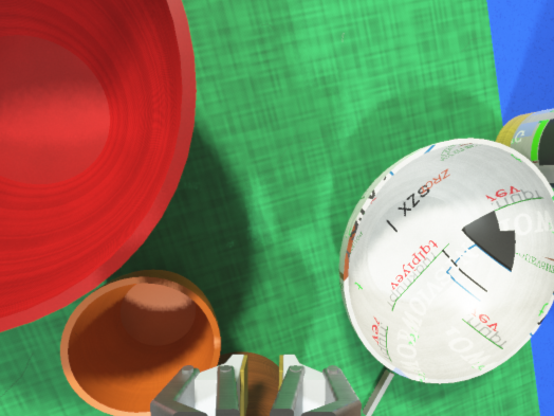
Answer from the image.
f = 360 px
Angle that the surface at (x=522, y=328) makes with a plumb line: 7 deg
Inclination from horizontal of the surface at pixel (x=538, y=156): 90 deg
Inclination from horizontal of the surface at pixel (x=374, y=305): 40 deg
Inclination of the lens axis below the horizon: 79 deg
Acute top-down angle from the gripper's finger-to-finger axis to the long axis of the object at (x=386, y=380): 62 deg
